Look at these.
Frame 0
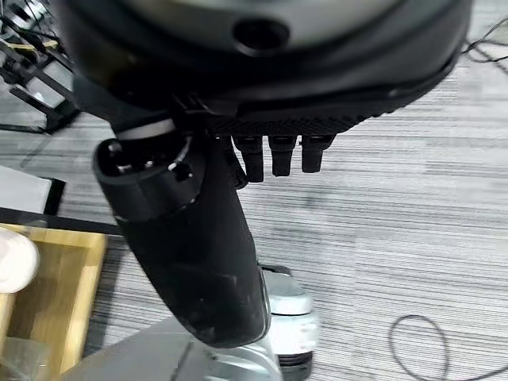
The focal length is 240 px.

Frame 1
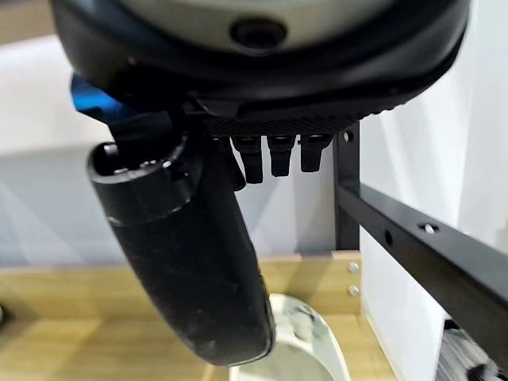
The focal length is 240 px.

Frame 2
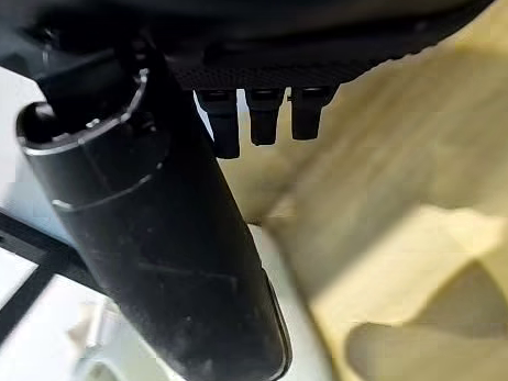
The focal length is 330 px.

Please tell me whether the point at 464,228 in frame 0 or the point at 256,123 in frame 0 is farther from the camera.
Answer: The point at 464,228 in frame 0.
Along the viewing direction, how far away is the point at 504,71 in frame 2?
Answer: 16.9 cm.
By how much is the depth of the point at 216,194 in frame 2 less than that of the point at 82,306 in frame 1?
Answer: 33.1 cm.
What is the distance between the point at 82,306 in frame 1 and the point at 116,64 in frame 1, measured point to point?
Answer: 48.6 cm.
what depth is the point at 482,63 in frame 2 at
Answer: 18.2 cm.
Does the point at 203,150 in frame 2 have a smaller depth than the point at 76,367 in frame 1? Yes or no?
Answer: Yes.
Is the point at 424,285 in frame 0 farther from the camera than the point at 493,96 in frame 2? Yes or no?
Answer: Yes.
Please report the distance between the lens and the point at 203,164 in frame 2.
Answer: 6.7 cm.
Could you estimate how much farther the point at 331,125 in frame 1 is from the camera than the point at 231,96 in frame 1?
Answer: 2.0 cm.
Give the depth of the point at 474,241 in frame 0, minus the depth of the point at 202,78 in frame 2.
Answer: 50.0 cm.
